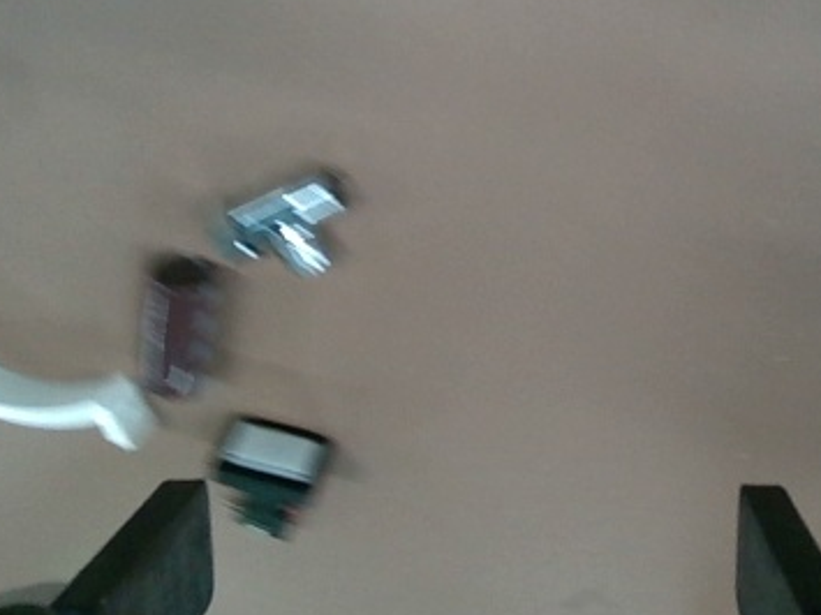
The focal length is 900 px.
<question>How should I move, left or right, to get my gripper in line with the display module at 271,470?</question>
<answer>left</answer>
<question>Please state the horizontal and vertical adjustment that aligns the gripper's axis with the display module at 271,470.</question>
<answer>0.112 m to the left, 0.090 m down</answer>
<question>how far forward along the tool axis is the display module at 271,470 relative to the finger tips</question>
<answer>0.250 m</answer>
